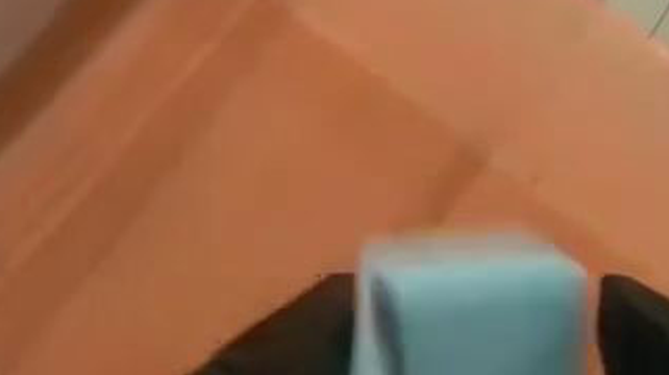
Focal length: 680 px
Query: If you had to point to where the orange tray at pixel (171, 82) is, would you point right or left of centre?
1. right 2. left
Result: 2. left
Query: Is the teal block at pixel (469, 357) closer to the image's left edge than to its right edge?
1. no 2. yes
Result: 1. no
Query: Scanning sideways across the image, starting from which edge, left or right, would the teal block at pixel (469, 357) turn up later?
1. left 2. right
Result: 1. left
